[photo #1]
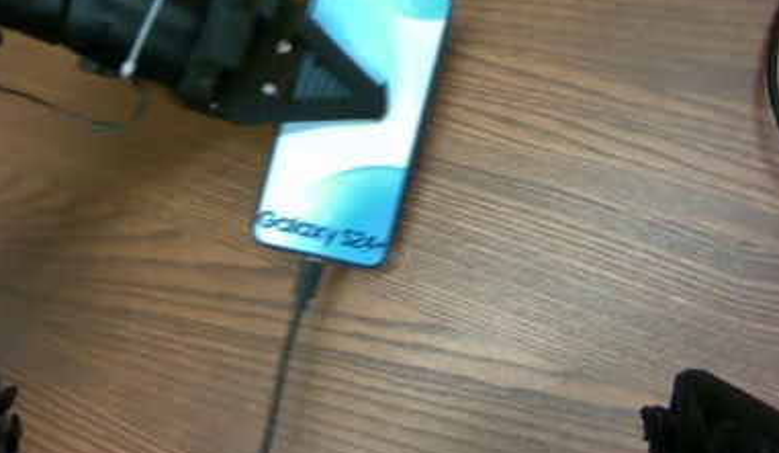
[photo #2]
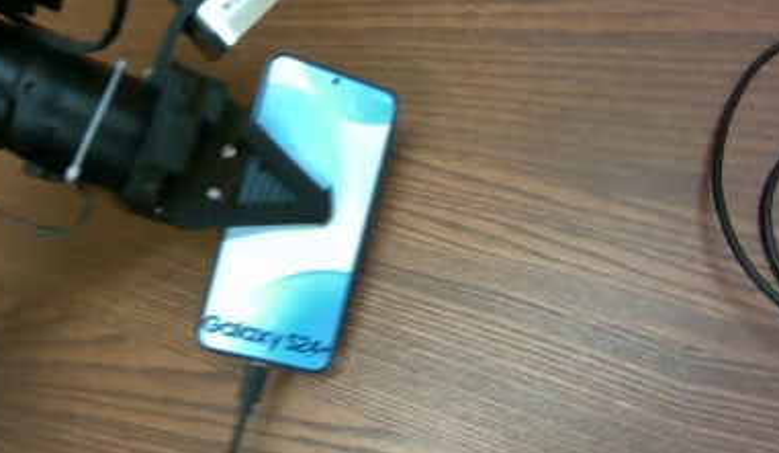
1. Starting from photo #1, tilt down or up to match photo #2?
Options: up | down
up
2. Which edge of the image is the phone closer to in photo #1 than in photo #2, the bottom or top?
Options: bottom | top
top
